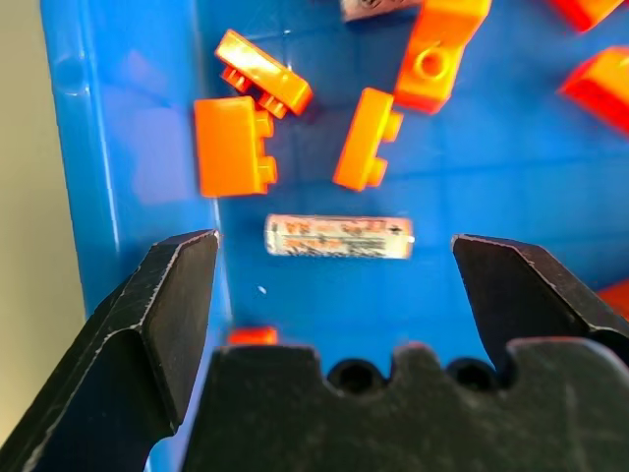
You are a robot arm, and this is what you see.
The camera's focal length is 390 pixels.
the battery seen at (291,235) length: 0.05 m
